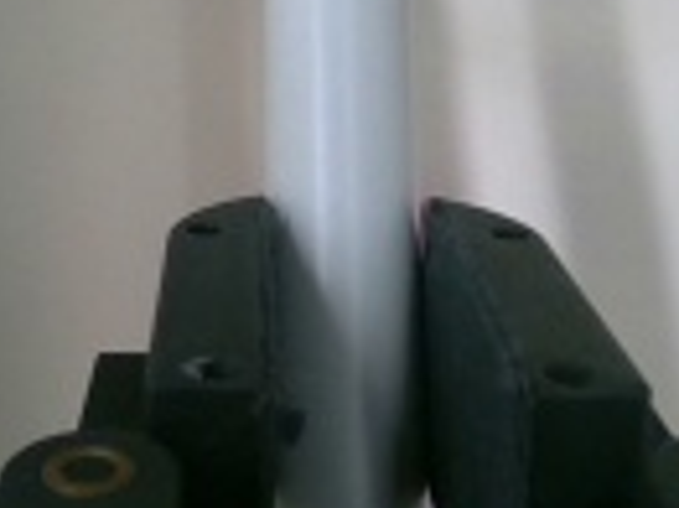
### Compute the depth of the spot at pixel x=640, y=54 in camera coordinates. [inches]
About 7.6 inches.

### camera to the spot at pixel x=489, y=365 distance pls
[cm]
About 8.2 centimetres from the camera.

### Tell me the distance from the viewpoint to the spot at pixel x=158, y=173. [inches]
Roughly 5.4 inches.

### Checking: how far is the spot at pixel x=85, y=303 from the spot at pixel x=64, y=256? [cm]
Close to 1.0 centimetres.

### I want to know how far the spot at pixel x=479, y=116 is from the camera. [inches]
Roughly 7.9 inches from the viewpoint.

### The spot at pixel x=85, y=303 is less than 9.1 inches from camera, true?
Yep.

